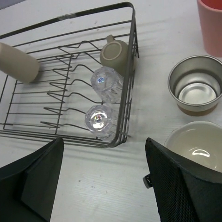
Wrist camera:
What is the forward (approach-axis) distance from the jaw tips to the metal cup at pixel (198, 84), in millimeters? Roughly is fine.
approx. 162 mm
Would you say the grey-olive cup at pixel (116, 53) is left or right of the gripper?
right
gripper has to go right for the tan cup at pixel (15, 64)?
no
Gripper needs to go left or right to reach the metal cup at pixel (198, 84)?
right
